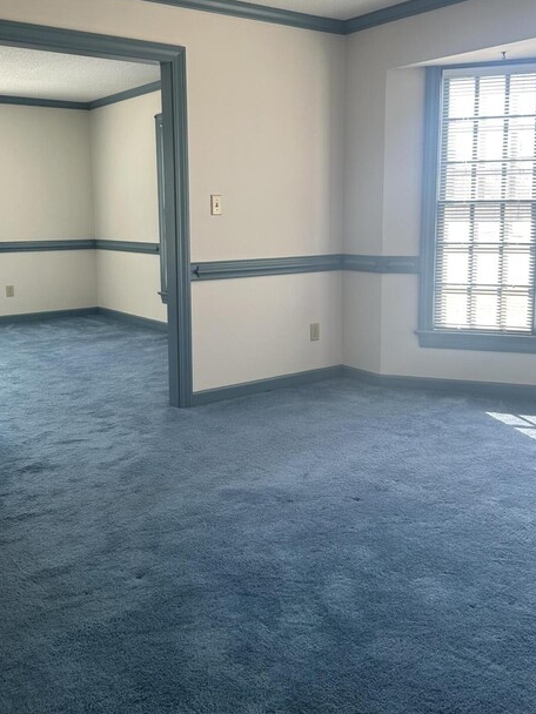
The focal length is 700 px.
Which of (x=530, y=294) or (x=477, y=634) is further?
(x=530, y=294)

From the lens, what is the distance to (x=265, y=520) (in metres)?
2.91

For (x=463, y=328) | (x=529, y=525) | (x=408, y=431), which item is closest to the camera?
(x=529, y=525)

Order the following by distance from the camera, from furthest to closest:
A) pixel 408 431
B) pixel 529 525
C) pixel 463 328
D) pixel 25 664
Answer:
1. pixel 463 328
2. pixel 408 431
3. pixel 529 525
4. pixel 25 664

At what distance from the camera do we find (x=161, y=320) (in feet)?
23.7

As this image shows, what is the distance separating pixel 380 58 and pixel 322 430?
2.57m

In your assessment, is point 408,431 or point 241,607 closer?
point 241,607

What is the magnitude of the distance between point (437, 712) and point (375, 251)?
3.54 metres

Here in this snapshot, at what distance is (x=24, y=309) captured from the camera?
26.4 ft

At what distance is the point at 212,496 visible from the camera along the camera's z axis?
3158mm

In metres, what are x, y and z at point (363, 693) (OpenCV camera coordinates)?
(0.25, 0.88, 1.92)

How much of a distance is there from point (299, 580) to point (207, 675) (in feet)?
1.85

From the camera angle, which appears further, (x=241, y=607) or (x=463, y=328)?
(x=463, y=328)

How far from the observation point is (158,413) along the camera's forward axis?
4.38 m

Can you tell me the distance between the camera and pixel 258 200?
467 cm

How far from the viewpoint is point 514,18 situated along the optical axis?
394 centimetres

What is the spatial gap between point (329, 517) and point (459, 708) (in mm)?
1129

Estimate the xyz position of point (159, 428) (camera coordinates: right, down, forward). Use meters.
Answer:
(-0.64, 0.41, 4.11)

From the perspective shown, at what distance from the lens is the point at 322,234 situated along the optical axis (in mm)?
5074

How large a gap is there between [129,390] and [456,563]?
9.68ft

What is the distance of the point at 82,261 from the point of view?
8.37 metres

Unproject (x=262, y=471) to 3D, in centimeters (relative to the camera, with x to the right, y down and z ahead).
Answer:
(-3, 55, 345)

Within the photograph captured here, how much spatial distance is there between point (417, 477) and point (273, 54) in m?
2.92
